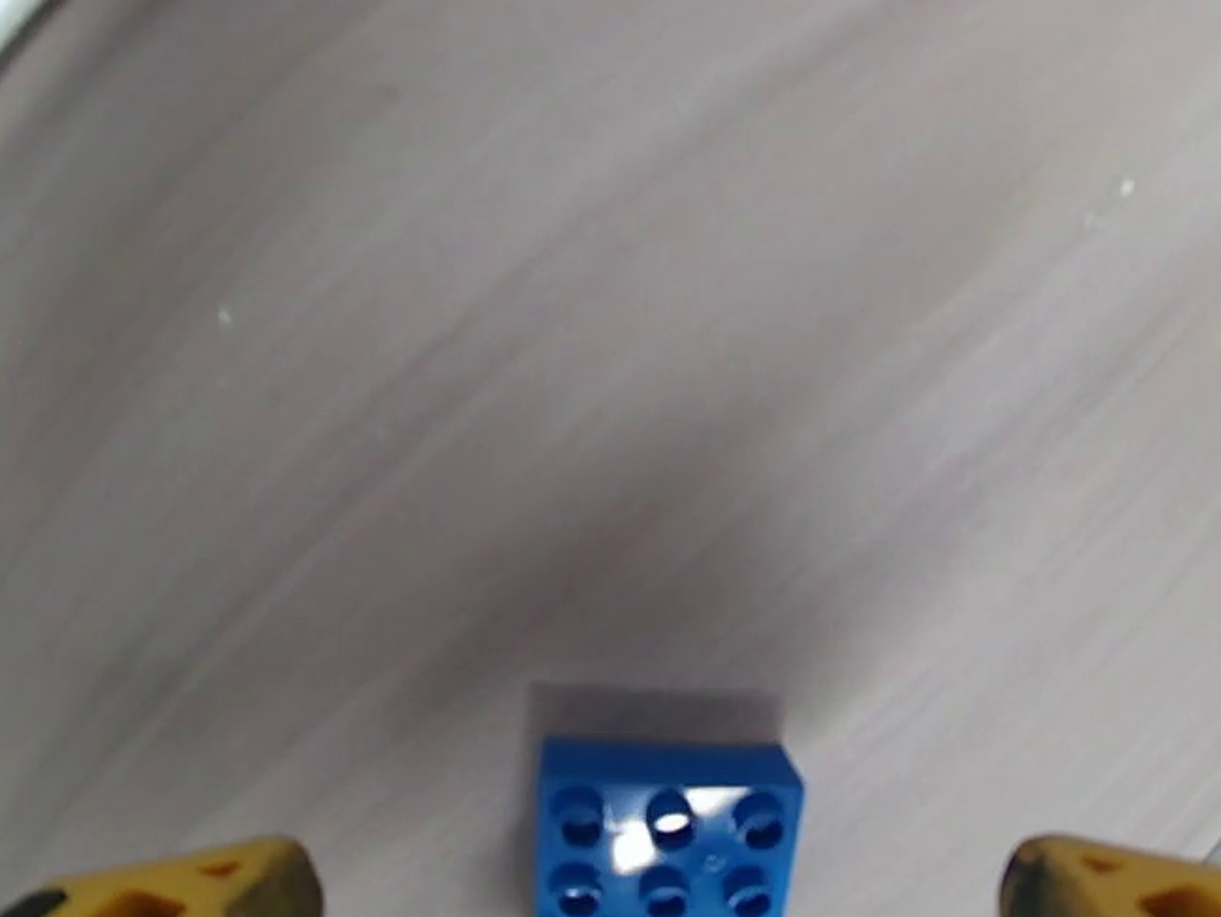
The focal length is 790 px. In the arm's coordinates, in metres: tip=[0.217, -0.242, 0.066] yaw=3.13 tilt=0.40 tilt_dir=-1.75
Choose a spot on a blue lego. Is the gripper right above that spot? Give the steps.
Blue lego: at (652, 835)
Where the gripper would land: (638, 777)
Error right in the image ≈ 0.002 m
Error up in the image ≈ -0.010 m
Image right, in the arm's axes = (cos(yaw), sin(yaw)) = (cos(3.13), sin(3.13)) = (-1.000, 0.012)
Image up, in the arm's axes = (-sin(yaw), cos(yaw)) = (-0.012, -1.000)
Move = error right × image right + error up × image up = 0.002 × (-1.000, 0.012) + (-0.010) × (-0.012, -1.000) = (-0.002, 0.010) m
New position = tip + move = (0.217, -0.242) + (-0.002, 0.010) = (0.215, -0.232) m
Distance to move = √((-0.002)² + 0.010²) = 0.010 m
Lined up (within 0.02 m)? 0.010 < 0.02, so yes
